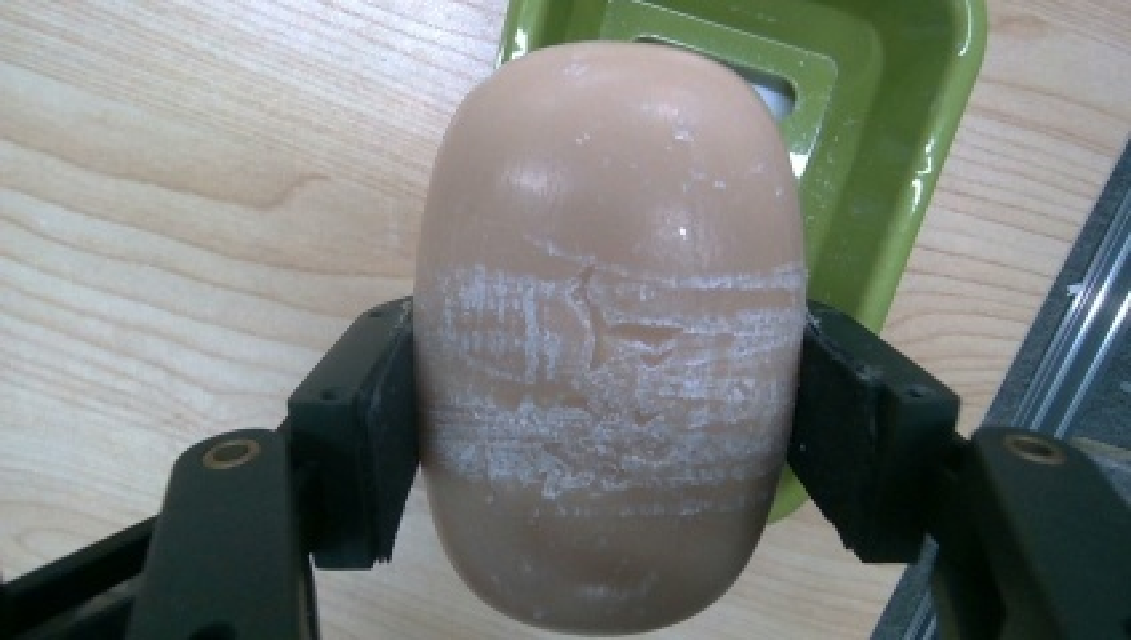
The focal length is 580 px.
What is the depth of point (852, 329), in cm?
8.6
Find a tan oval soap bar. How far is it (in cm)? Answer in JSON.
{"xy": [609, 268], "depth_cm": 6.9}
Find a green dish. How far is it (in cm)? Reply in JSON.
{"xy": [865, 65], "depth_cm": 13.0}
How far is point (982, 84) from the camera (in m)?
0.149
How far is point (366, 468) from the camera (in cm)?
6.7
